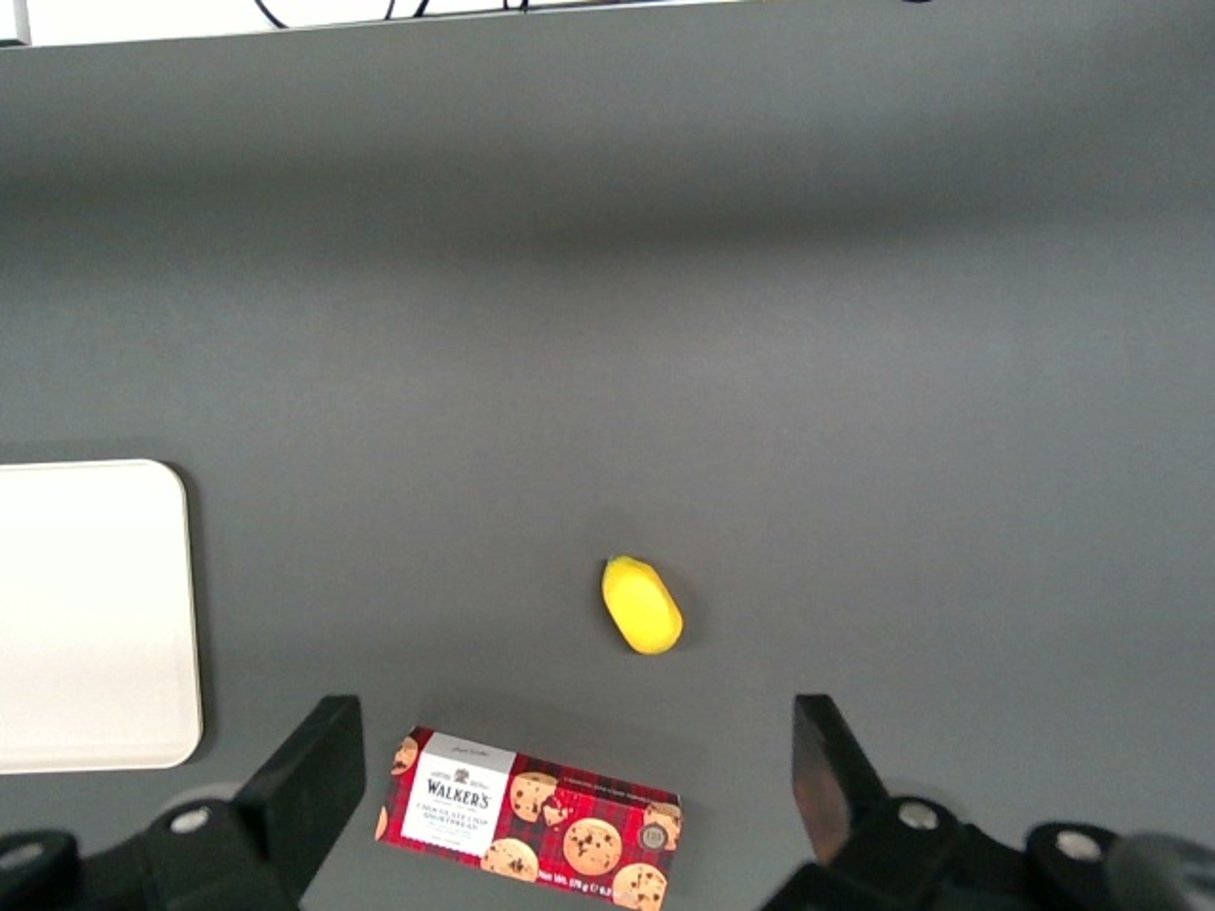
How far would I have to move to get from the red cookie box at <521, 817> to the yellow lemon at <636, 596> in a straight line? 7 inches.
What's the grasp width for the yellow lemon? 2 inches.
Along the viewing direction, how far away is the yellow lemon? 22 inches.
